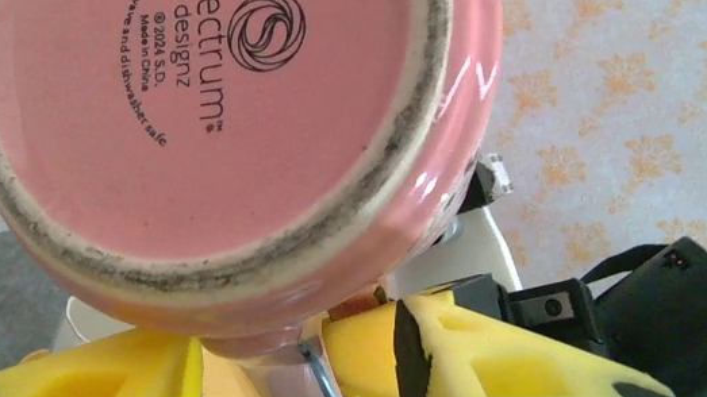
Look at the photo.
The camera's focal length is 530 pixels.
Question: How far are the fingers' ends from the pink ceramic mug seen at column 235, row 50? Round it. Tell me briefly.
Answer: My estimate: 5 cm.

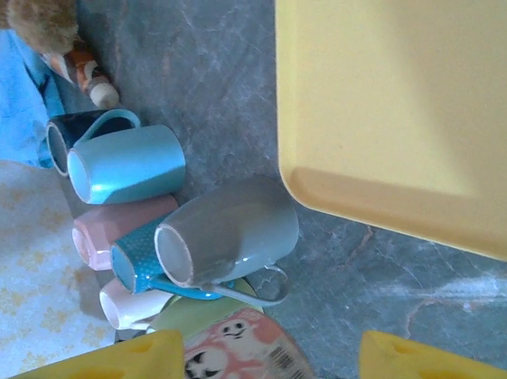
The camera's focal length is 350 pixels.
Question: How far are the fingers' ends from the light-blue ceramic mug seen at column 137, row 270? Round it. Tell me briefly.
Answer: My estimate: 27 cm.

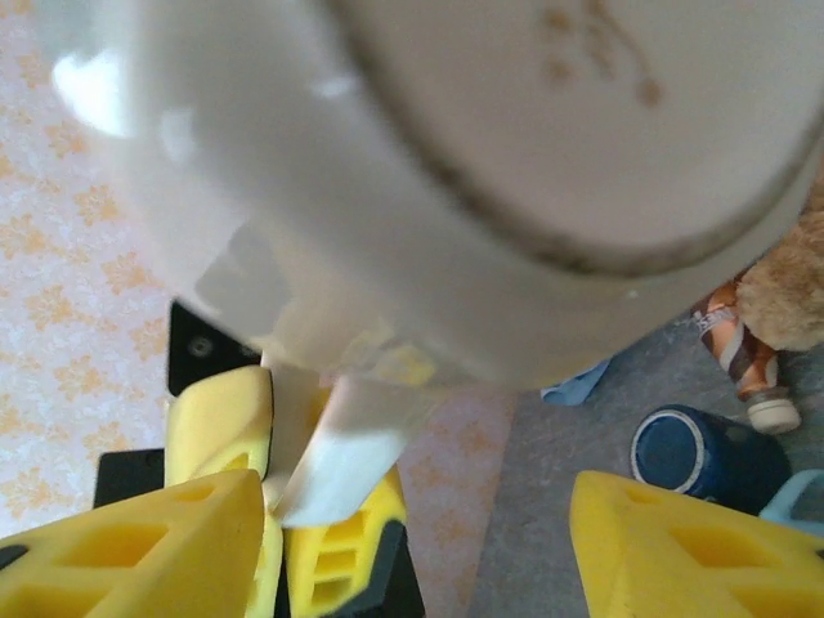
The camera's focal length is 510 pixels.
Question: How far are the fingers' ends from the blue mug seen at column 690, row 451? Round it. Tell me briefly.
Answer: My estimate: 36 cm.

